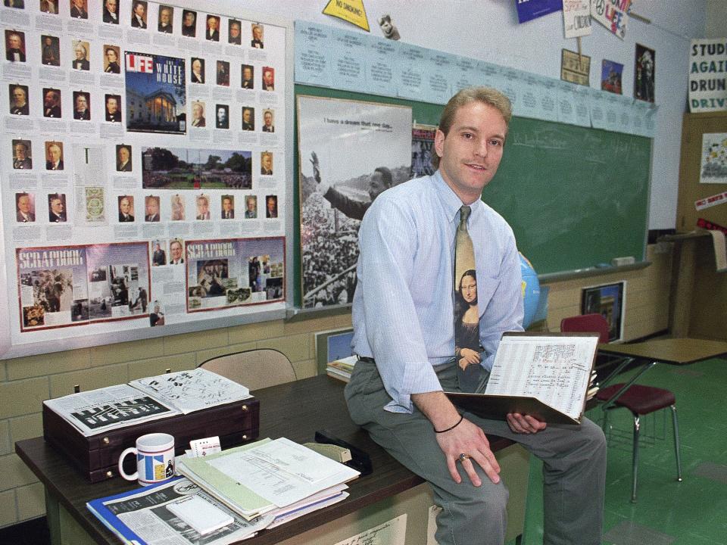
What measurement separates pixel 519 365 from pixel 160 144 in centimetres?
159

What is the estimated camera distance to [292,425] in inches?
66.6

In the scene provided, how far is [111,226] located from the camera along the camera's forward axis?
230 centimetres

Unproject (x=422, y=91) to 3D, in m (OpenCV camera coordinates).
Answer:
(0.32, -0.99, 3.37)

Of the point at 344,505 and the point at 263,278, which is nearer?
the point at 344,505

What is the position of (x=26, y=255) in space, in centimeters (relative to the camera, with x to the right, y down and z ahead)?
(-116, -6, 212)

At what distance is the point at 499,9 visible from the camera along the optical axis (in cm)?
380

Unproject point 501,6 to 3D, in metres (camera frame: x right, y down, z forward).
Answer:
(0.85, -1.65, 3.81)

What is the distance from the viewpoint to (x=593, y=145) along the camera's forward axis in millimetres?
4707

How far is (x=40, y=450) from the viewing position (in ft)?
4.84

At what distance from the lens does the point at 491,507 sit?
1373mm

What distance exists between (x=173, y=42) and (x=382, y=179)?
4.11ft

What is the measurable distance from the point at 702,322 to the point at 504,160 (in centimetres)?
326

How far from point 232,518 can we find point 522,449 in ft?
3.85

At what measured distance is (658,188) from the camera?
5.64 metres

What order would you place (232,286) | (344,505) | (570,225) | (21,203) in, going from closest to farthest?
(344,505), (21,203), (232,286), (570,225)

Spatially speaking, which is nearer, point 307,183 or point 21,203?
point 21,203

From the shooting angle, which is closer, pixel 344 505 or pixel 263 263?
pixel 344 505

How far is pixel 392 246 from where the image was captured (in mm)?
1618

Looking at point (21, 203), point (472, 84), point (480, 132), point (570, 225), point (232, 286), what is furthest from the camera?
point (570, 225)

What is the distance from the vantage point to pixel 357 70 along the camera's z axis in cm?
304

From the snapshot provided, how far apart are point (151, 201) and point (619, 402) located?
2.32 metres

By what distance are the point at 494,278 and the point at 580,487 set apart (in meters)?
0.65
